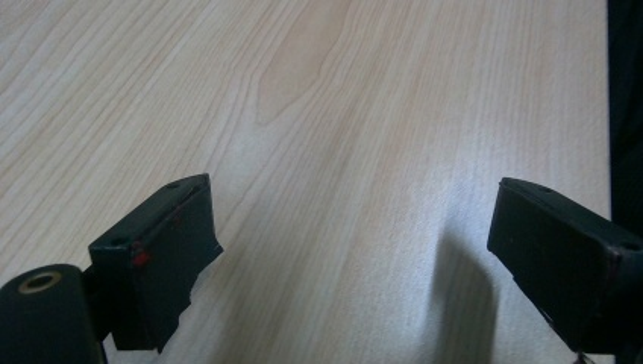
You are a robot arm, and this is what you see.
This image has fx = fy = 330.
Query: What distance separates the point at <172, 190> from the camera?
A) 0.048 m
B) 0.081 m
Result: B
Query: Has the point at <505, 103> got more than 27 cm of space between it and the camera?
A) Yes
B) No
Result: B
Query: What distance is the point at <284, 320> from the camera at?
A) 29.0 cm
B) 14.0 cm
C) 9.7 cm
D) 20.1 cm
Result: C
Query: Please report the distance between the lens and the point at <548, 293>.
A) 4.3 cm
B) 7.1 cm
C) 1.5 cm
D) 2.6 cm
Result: B
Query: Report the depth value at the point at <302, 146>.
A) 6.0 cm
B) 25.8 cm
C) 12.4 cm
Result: C
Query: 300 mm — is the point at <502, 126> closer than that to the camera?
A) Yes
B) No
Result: A
